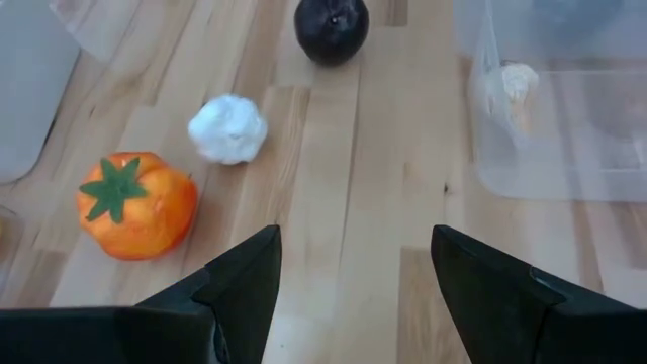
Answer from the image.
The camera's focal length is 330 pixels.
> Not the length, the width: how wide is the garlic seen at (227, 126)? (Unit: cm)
5.5 cm
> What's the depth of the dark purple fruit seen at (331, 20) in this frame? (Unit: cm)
27.7 cm
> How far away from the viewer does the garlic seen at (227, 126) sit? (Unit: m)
0.249 m
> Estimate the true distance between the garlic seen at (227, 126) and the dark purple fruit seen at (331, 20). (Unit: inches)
5.0 in
